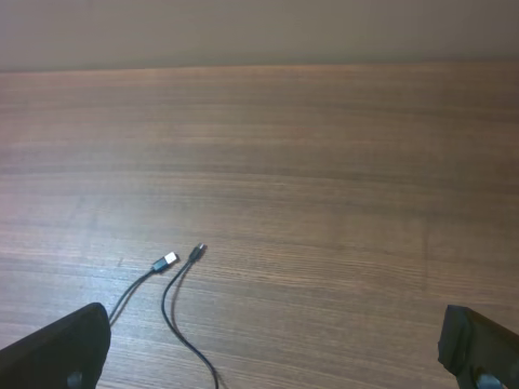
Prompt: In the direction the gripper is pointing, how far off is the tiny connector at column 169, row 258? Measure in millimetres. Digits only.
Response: 298

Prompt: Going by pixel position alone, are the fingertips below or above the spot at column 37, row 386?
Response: above

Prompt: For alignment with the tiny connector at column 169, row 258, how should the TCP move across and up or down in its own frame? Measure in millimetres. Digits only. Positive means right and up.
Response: [-143, -189]

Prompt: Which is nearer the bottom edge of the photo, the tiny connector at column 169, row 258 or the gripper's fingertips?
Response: the gripper's fingertips

